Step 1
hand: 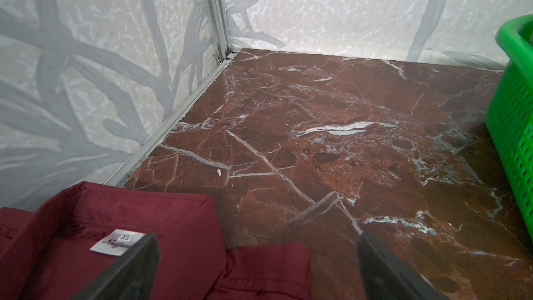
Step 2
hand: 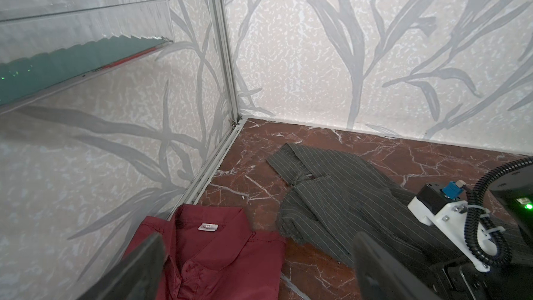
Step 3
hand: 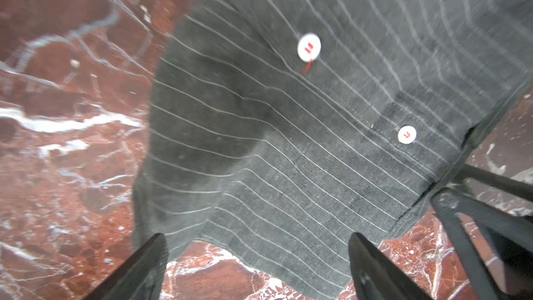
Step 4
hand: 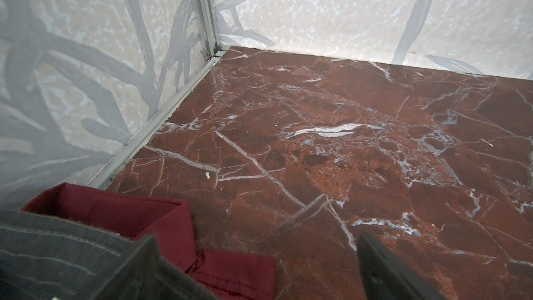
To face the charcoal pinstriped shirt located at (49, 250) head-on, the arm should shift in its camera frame down.
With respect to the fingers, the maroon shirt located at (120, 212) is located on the left.
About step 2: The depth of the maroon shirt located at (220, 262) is 32 centimetres.
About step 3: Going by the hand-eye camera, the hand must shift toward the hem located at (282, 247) down.
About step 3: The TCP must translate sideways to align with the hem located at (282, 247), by 2 centimetres right.
